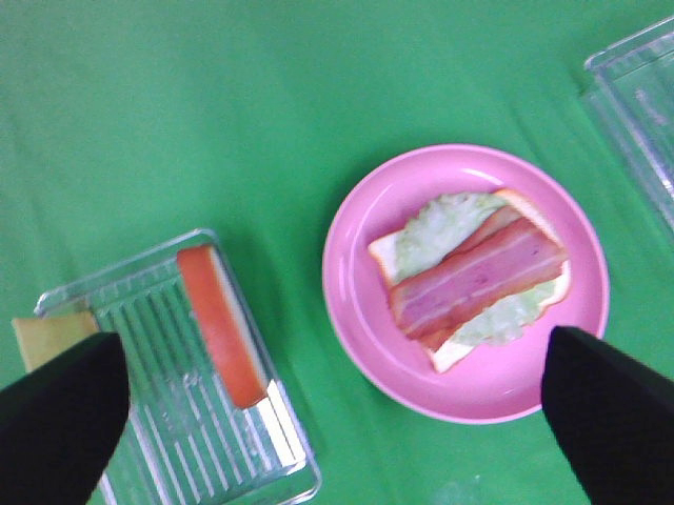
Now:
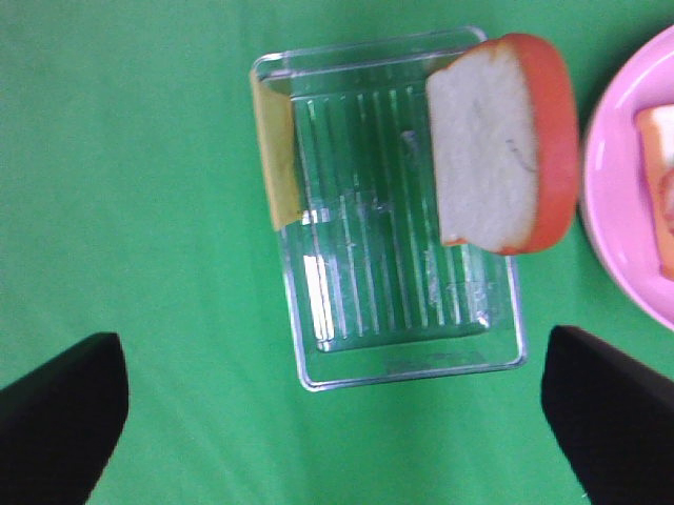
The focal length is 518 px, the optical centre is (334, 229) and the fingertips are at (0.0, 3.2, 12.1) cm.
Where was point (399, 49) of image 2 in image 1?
[153, 259]
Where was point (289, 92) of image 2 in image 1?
[88, 307]
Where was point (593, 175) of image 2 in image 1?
[341, 306]
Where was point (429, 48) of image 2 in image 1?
[174, 253]
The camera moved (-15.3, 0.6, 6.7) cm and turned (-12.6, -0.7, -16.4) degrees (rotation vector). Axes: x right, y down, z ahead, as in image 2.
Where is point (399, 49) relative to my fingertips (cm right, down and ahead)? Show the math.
Same point in image 1: (153, 259)
Lens distortion: small
Corrected for the turn = (153, 259) rotated by (12.6, 0.7, 16.4) degrees = (171, 93)
Disparity in x = 171 - 399 = -228 px
Pixels from centre = 171 - 334 = -163 px
Depth = (focal length · move right - pixels from centre · move ahead) / disparity = (518 · (-15.3) - (-163) · 6.7) / (-228) = (-7925.4 - (-1092.1)) / (-228) = -6833.3 / (-228) = 30.0 cm
Right of the camera = (x - centre x) · depth / focal length = (399 - 334) · 30.0 / 518 = 3.8 cm
Down from the camera = (y - centre y) · depth / focal length = (49 - 229) · 30.0 / 518 = -10.4 cm
From the fingertips = (right, down, depth) - fingertips = (3.8, -10.4, 30.0) - (0.0, 3.2, 12.1) = (3.8, -13.6, 17.9) cm
Between the fingers? no
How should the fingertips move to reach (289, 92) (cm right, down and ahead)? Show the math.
Same point in image 1: (88, 307)
Lens distortion: small
Corrected for the turn = (88, 307) rotated by (12.6, 0.7, 16.4) degrees = (98, 122)
Disparity in x = 98 - 289 = -191 px
Pixels from centre = 98 - 334 = -236 px
Depth = (focal length · move right - pixels from centre · move ahead) / disparity = (518 · (-15.3) - (-236) · 6.7) / (-191) = (-7925.4 - (-1581.2)) / (-191) = -6344.2 / (-191) = 33.2 cm
Right of the camera = (x - centre x) · depth / focal length = (289 - 334) · 33.2 / 518 = -2.9 cm
Down from the camera = (y - centre y) · depth / focal length = (92 - 229) · 33.2 / 518 = -8.8 cm
From the fingertips = (right, down, depth) - fingertips = (-2.9, -8.8, 33.2) - (0.0, 3.2, 12.1) = (-2.9, -12.0, 21.1) cm
Between the fingers? no
